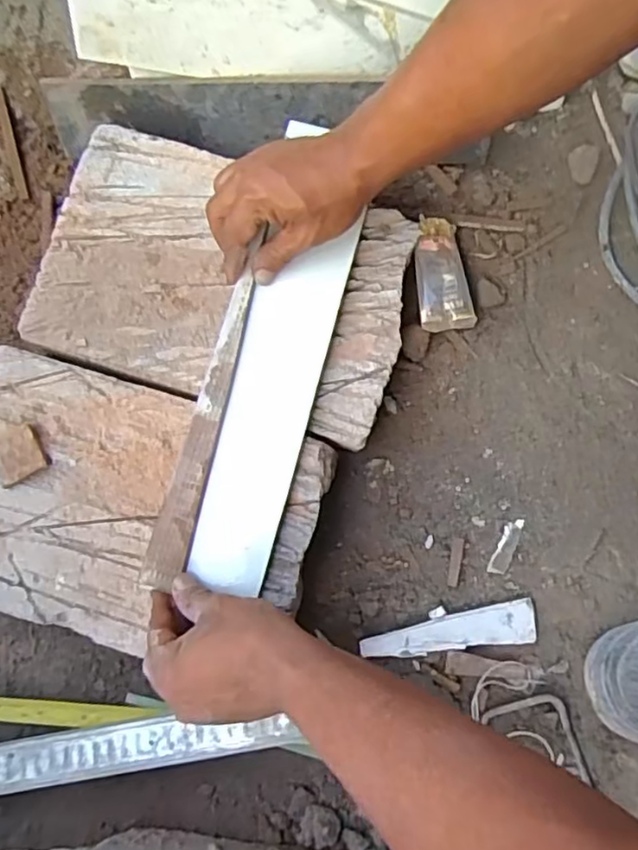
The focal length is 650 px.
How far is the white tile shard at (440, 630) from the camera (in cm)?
54.1
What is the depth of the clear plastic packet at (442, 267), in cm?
58.3
